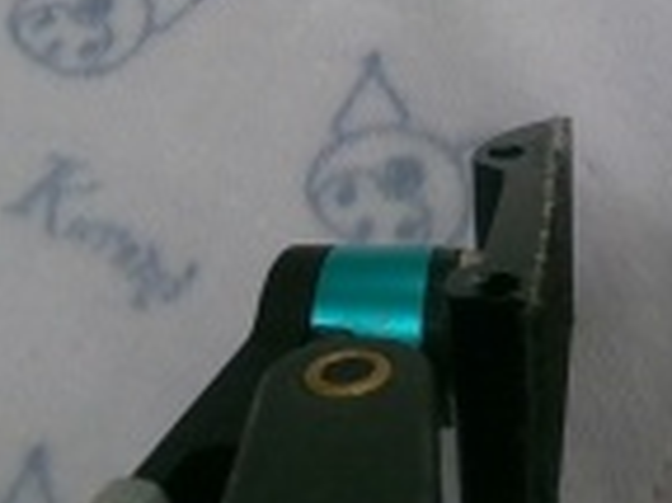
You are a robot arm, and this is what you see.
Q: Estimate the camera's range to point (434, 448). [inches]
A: 2.5
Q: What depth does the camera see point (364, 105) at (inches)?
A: 5.3
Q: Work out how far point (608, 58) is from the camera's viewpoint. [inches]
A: 5.0
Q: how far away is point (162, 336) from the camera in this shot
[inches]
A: 4.6
